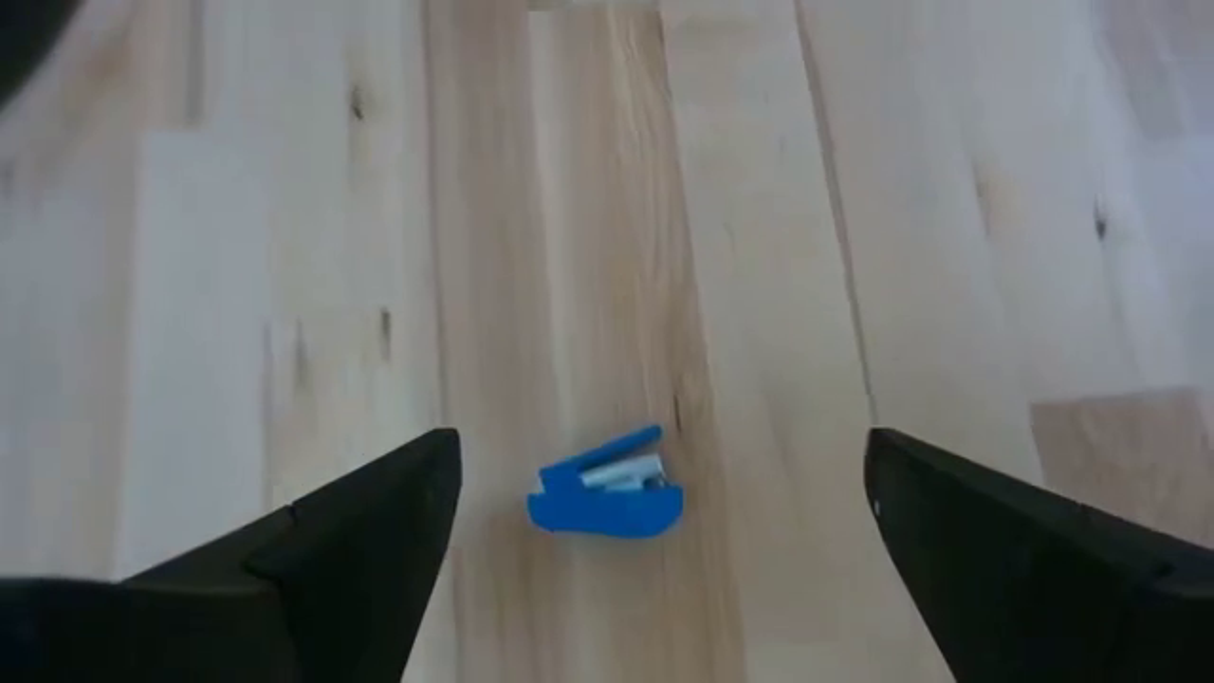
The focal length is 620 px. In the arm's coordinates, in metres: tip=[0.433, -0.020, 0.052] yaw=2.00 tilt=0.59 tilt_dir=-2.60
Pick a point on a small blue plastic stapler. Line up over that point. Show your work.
Small blue plastic stapler: pixel (607, 492)
Spot straight below the gripper: (665, 468)
Offset right in the image ~ -0.015 m
Offset up in the image ~ -0.005 m
Image right, in the arm's axes = (cos(yaw), sin(yaw)) = (cos(2.00), sin(2.00)) = (-0.416, 0.909)
Image up, in the arm's axes = (-sin(yaw), cos(yaw)) = (-0.909, -0.416)
Move = offset right * image right + offset up * image up = -0.015 * (-0.416, 0.909) + (-0.005) * (-0.909, -0.416) = (0.011, -0.012) m
Goal = tip + move = (0.433, -0.020) + (0.011, -0.012) = (0.444, -0.032) m
Length of the move = sqrt(0.011**2 + (-0.012)**2) = 0.016 m
Lined up before moving (within 0.02 m)? 0.016 < 0.02, so yes
